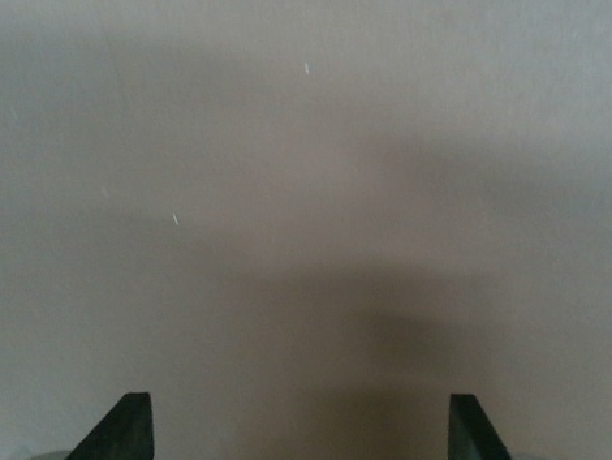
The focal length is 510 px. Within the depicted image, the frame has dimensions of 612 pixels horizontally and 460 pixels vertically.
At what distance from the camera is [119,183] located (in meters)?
0.244

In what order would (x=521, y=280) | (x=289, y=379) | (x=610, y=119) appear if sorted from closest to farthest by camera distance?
(x=610, y=119)
(x=521, y=280)
(x=289, y=379)

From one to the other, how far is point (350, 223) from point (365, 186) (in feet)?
0.064

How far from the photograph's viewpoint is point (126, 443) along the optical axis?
0.442 ft

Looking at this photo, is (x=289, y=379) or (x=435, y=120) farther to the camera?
(x=289, y=379)

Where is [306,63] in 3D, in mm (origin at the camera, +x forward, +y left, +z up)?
(224, 0, 74)

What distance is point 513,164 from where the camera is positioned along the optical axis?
0.237m

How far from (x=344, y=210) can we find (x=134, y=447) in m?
0.143

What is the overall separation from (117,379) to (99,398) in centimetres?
1.7

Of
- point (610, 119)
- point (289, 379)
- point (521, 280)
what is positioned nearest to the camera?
point (610, 119)

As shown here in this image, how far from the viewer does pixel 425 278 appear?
25.8 cm

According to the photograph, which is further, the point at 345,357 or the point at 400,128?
the point at 345,357

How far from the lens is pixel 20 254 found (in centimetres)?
25.7

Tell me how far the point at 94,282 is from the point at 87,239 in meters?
0.023

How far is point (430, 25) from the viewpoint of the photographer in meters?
0.217

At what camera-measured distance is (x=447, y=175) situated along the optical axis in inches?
9.41

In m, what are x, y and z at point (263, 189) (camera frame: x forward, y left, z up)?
(0.243, 0.020, 0.019)

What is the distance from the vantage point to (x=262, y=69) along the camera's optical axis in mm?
225

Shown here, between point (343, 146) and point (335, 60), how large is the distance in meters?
0.038

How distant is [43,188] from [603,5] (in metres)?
0.268

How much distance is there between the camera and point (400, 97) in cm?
22.7

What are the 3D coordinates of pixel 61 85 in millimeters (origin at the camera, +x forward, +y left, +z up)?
(229, 108, 64)
